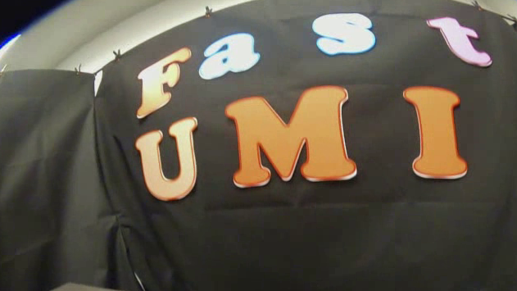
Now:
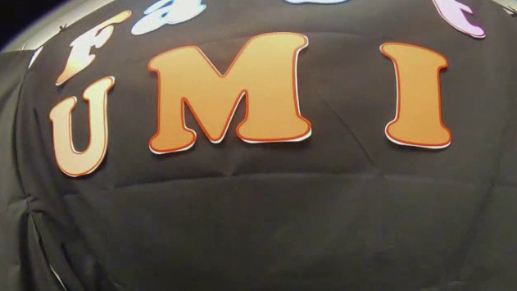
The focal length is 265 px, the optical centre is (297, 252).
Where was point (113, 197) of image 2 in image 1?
[200, 219]
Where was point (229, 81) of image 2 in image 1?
[292, 130]
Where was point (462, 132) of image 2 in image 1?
[476, 159]
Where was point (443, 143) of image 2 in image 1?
[460, 172]
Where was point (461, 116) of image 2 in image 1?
[474, 146]
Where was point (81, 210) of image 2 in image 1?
[167, 228]
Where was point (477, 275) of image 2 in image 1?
[500, 283]
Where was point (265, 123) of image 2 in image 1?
[321, 165]
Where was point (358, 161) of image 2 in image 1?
[394, 192]
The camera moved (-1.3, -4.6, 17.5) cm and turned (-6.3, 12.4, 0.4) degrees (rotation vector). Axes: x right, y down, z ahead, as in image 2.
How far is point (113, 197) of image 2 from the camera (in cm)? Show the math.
Match in image 1: (200, 219)
Lens distortion: too large to triangulate
Estimated depth ~ 55.9 cm
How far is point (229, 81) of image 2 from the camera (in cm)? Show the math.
Match in image 1: (292, 130)
Lens distortion: too large to triangulate
Estimated depth ~ 43.7 cm
